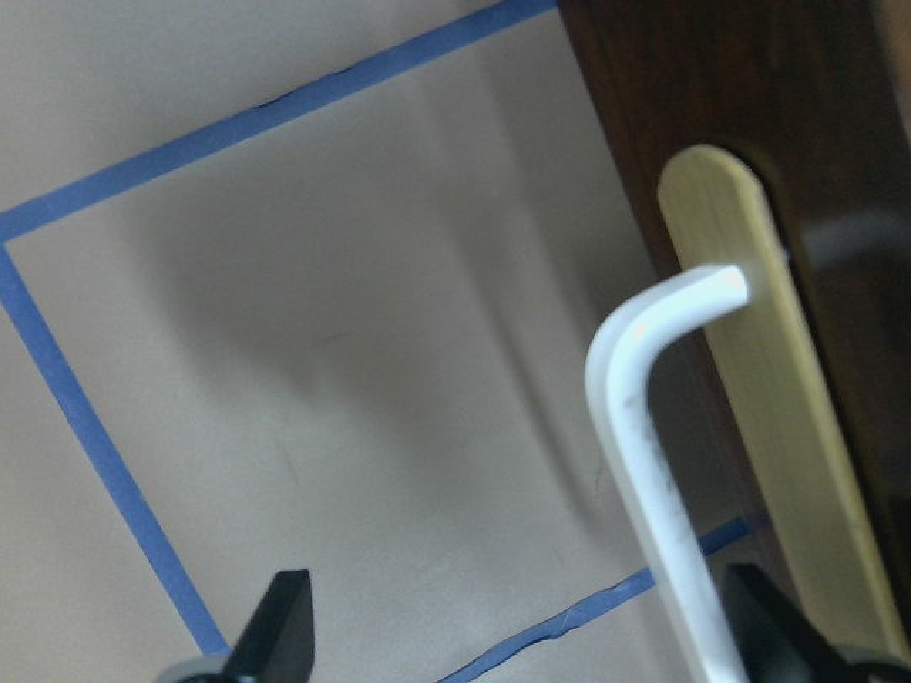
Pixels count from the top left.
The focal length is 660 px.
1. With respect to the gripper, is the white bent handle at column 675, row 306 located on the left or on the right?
Right.
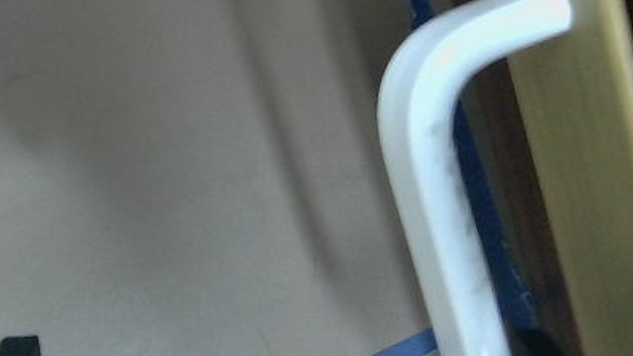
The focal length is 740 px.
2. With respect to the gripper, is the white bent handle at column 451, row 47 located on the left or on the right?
Right.
